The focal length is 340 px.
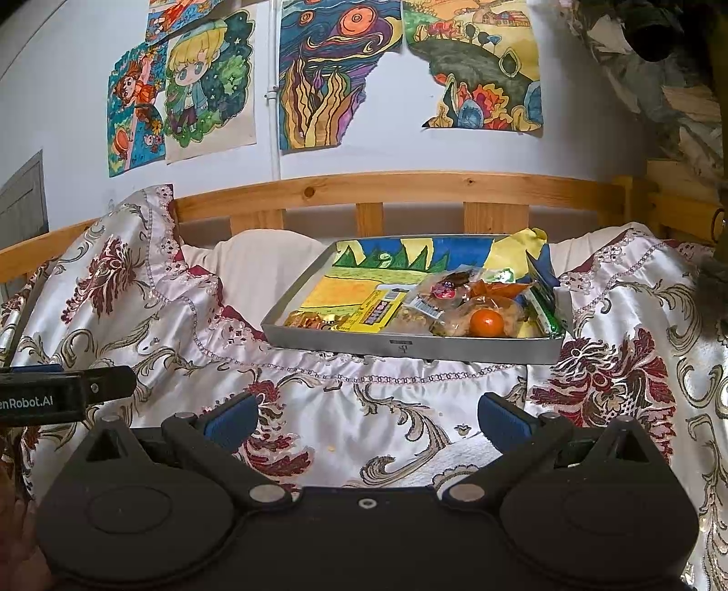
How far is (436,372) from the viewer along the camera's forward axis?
1.077ft

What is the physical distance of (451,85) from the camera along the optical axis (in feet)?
1.701

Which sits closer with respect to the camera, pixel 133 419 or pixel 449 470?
pixel 449 470

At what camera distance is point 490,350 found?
31.6 cm

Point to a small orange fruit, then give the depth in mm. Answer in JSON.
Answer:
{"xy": [487, 322], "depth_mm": 310}

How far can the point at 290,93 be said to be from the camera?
22.21 inches

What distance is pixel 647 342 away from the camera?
0.228 metres

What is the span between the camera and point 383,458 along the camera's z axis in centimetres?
23.7

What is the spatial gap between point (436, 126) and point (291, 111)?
0.935 feet

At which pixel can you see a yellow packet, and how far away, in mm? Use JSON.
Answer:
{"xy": [376, 312], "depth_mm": 398}

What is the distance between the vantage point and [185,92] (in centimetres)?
58.1

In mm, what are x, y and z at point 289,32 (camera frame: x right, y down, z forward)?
(-162, -583, 509)

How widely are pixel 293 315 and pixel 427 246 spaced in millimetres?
239

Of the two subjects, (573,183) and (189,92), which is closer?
(573,183)

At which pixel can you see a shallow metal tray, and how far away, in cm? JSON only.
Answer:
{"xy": [410, 348], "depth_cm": 34.8}

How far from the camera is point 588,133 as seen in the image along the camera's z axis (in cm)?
49.2

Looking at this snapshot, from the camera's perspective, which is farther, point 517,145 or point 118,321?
point 517,145

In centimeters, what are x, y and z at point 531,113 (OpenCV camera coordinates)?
(31.0, -38.0, 50.8)

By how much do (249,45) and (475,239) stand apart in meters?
0.624

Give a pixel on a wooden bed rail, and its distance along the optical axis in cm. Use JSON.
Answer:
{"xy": [410, 187], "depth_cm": 54.3}

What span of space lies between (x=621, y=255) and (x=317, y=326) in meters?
0.407
